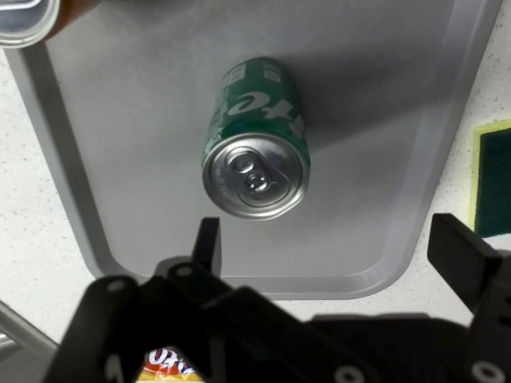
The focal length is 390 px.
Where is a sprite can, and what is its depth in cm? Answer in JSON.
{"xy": [262, 117], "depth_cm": 19.1}
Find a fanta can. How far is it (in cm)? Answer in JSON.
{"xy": [14, 21], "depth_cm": 15.2}
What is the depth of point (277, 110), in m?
0.20
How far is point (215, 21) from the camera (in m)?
0.25
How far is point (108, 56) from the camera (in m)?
0.26
